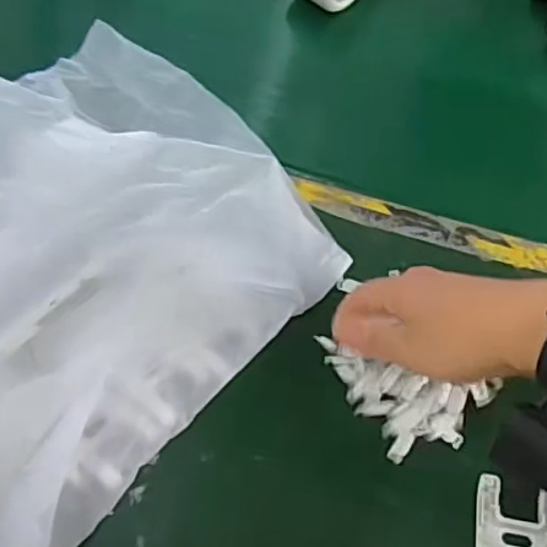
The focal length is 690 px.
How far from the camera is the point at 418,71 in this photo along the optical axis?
1.975 ft

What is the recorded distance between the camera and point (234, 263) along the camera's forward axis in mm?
395

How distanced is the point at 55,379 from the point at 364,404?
16.9cm

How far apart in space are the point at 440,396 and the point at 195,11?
420 mm

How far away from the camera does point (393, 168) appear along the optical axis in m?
0.57

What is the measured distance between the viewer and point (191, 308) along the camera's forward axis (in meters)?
0.39

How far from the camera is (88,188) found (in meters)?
0.41

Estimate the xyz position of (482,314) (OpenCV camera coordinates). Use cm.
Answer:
(9.1, 1.8, 30.2)

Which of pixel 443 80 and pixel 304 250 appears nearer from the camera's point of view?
pixel 304 250

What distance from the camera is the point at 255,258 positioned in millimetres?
398

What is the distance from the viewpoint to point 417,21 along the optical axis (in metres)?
0.62

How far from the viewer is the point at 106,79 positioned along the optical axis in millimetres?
518

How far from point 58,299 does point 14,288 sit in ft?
0.08

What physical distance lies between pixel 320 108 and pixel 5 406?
1.159 feet

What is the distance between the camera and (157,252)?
391 mm

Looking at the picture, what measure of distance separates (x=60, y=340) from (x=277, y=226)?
138 millimetres

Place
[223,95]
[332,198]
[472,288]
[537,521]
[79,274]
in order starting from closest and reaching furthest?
[472,288], [537,521], [79,274], [332,198], [223,95]

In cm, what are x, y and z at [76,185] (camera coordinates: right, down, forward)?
(-11.7, -5.2, 40.9)

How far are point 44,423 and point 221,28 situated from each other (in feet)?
1.32

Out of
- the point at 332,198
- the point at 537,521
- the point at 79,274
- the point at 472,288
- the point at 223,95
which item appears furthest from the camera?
the point at 223,95

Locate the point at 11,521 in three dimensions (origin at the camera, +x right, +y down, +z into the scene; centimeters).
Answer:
(-12.1, 11.4, 31.9)

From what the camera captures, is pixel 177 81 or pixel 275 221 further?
pixel 177 81

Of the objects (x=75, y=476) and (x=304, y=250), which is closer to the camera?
(x=75, y=476)
